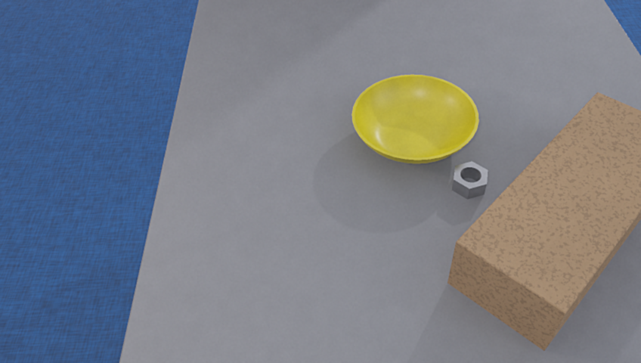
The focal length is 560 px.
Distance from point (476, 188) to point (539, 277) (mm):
143 mm
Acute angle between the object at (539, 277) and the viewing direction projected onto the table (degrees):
48°
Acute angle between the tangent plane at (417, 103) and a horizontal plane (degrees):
35°
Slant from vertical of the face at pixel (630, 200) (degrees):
90°
